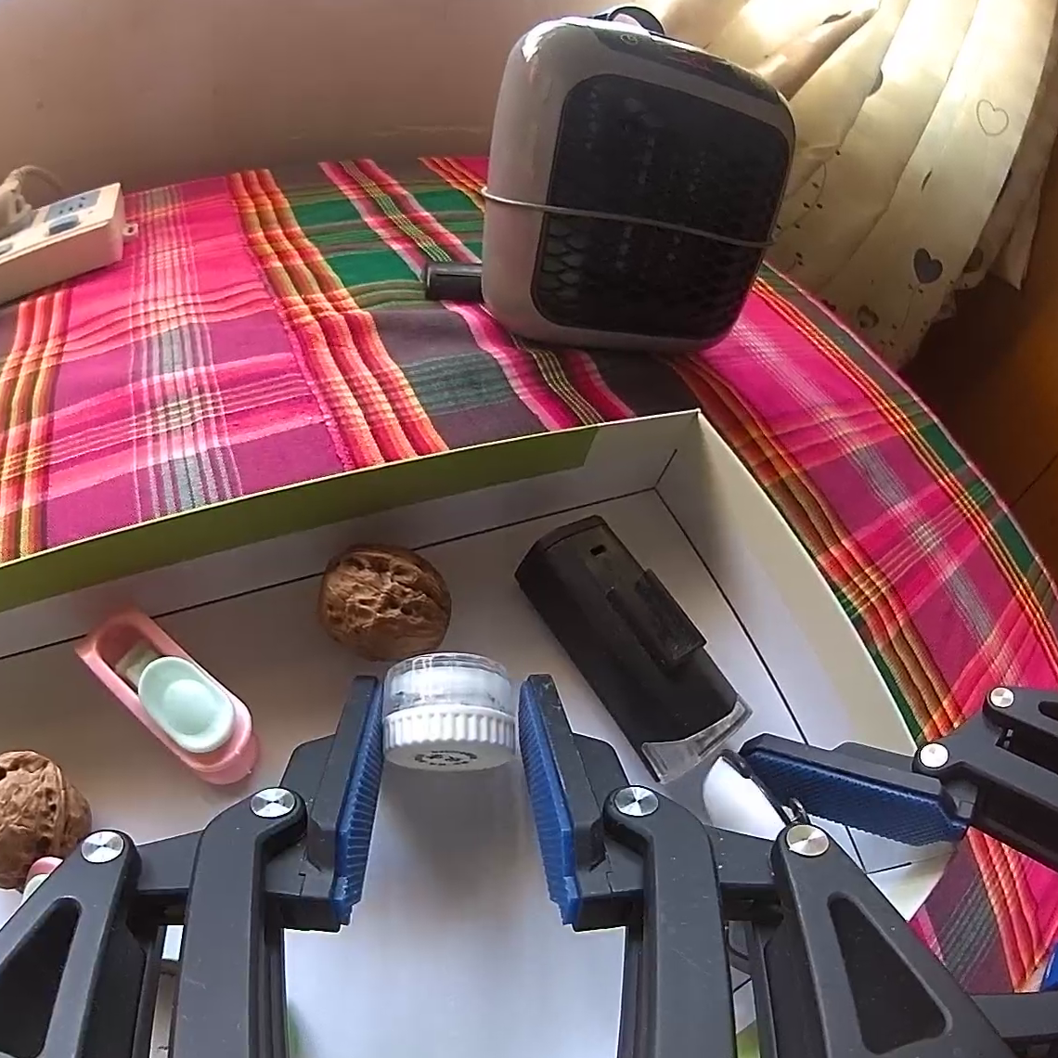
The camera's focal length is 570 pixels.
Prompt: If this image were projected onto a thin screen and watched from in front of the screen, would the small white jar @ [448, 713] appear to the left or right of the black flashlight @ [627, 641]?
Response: Left

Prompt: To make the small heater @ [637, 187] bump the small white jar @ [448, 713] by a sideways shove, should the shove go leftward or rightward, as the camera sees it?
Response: Leftward

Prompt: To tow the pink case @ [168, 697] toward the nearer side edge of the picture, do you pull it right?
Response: No

